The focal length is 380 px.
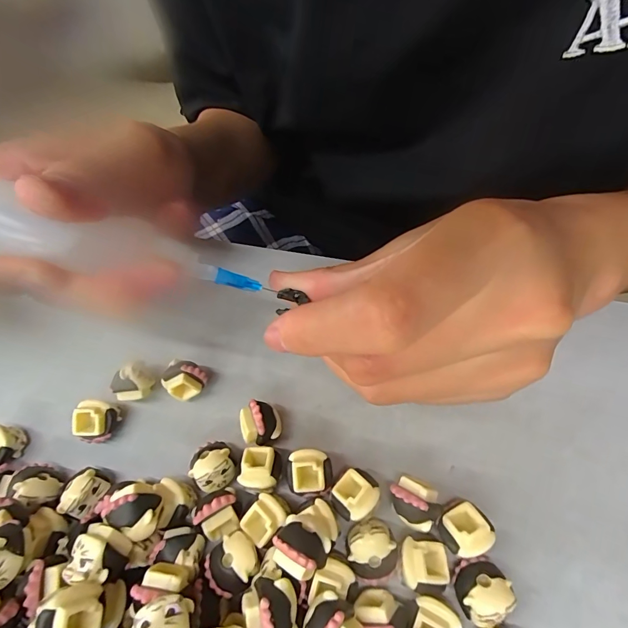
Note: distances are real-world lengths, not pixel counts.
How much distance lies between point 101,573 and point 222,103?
33.8cm

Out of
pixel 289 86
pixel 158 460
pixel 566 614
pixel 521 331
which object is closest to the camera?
pixel 521 331

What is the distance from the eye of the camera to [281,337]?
10.2cm

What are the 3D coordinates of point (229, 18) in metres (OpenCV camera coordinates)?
(-0.053, -0.184, 0.237)

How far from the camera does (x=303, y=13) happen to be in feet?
0.689

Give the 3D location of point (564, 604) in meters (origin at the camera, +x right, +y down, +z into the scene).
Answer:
(0.079, 0.091, 0.120)

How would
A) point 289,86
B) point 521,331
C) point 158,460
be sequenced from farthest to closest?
point 289,86
point 158,460
point 521,331

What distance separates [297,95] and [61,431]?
244mm

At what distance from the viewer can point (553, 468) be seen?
0.139 metres

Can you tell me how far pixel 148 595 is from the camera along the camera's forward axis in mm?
105

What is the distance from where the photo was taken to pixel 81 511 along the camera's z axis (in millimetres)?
135

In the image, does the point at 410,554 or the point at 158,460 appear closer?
the point at 410,554

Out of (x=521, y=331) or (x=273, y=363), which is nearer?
(x=521, y=331)

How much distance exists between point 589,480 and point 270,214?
1.100 feet

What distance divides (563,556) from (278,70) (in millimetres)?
293

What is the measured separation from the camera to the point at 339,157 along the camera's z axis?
0.291 meters

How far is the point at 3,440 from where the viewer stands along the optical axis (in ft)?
0.488

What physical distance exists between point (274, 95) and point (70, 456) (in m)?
0.254

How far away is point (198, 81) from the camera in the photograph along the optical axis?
0.321m

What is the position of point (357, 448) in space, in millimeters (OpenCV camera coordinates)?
(17, 52, 147)

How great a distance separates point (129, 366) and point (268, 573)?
3.66 inches

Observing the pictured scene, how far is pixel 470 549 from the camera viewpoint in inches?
4.64

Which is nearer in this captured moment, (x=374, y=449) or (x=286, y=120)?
(x=374, y=449)
